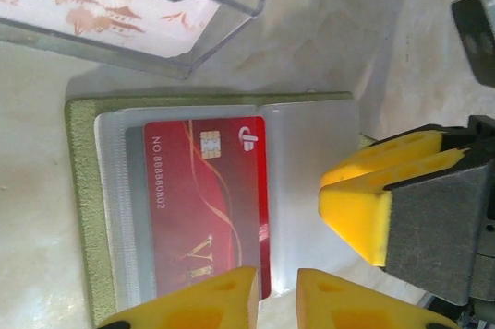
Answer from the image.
Which sideways direction is away from the red credit card for the gripper, left or right?
Answer: right
If the white logo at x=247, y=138 were moved to the right, would it end up farther from the gripper?
Answer: no
Would 2 inches of travel straight ahead put the fingertips further forward than the white logo?
Answer: no
